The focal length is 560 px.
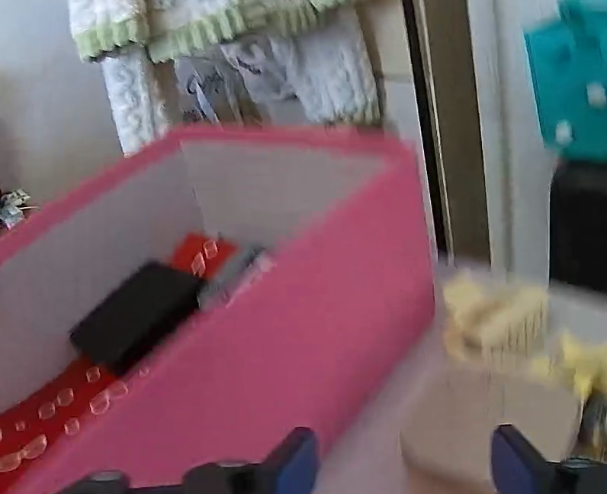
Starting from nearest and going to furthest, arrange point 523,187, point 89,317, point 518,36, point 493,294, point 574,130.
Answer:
point 493,294 → point 89,317 → point 574,130 → point 518,36 → point 523,187

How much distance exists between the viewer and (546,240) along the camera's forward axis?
107.8 centimetres

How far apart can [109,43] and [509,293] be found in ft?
2.742

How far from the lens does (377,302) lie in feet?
0.914

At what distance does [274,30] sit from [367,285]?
918mm

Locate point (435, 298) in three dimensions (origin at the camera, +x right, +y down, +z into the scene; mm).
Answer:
(81, 32, 344)

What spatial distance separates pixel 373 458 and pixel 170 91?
0.969 metres

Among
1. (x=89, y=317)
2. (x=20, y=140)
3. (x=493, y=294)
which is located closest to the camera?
(x=493, y=294)

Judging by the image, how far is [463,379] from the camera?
25.0 cm

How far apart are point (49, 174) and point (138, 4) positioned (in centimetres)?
76.1

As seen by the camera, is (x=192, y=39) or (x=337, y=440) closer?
(x=337, y=440)

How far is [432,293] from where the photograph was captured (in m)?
0.326

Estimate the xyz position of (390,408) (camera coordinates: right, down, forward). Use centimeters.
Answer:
(4.4, 8.3, 28.2)

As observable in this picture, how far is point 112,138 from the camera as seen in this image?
159.2 cm

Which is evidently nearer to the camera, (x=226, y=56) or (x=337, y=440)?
(x=337, y=440)

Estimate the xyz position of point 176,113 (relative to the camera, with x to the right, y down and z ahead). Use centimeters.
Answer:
(-25.8, -26.7, 109.9)

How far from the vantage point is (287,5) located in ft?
3.460

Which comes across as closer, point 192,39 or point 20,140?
point 192,39

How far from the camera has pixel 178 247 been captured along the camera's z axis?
0.435 m

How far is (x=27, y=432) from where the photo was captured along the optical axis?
310mm

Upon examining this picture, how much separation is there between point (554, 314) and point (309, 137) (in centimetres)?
17.7

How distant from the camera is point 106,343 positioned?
13.58 inches

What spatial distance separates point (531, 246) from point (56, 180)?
4.130 feet
